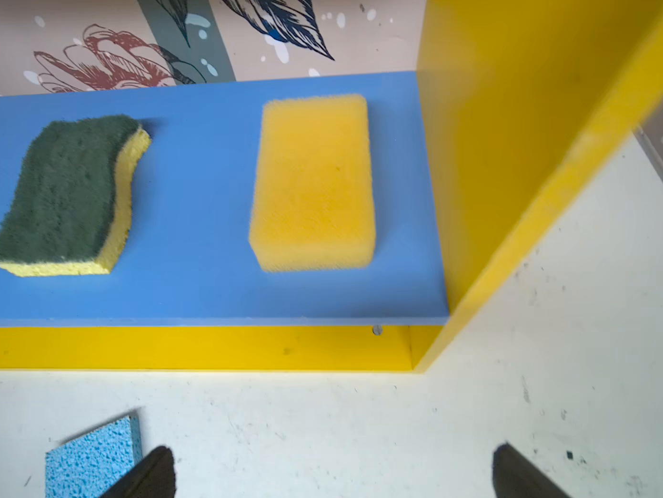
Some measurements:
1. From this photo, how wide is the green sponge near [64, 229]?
roughly 7.6 centimetres
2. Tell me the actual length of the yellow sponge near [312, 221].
11.0 centimetres end to end.
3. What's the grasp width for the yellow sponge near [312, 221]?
About 6.7 centimetres across.
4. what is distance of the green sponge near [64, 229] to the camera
I'd say 19.2 centimetres.
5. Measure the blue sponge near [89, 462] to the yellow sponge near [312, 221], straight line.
Roughly 28.6 centimetres in a straight line.
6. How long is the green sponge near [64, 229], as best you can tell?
Roughly 11.2 centimetres.
